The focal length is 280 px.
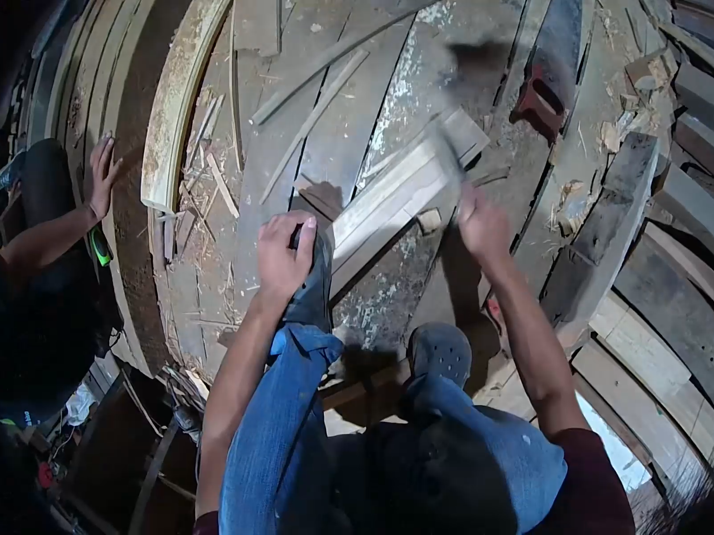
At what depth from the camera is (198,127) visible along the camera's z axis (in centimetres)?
42.5

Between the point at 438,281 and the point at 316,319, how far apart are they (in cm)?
25.0

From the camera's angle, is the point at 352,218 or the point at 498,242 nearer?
the point at 498,242

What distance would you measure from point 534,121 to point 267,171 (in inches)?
18.88

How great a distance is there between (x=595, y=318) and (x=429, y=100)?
0.625m

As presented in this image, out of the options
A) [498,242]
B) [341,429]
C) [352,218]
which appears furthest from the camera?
[341,429]

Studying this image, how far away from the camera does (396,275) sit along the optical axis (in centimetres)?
52.2

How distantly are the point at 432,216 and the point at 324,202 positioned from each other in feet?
0.622

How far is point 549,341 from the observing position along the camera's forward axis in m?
0.289

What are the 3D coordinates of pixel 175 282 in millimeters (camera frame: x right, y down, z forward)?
(-478, 39, 602)

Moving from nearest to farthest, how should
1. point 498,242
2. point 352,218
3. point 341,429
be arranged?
point 498,242 < point 352,218 < point 341,429

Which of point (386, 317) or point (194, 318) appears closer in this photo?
point (386, 317)

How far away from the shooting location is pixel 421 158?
0.375m

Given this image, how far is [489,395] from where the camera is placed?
64.6 centimetres

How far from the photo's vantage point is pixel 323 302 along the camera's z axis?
0.435 metres

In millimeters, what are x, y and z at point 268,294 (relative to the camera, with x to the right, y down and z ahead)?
(-117, 35, 350)

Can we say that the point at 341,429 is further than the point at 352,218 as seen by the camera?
Yes

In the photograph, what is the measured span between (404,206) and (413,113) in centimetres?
16.1

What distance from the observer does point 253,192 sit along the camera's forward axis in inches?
18.82

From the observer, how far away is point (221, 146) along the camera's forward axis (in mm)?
441

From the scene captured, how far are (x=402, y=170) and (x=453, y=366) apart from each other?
0.368 metres

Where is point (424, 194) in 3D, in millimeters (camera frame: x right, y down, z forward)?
(102, -112, 401)

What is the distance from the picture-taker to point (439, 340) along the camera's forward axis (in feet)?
1.567
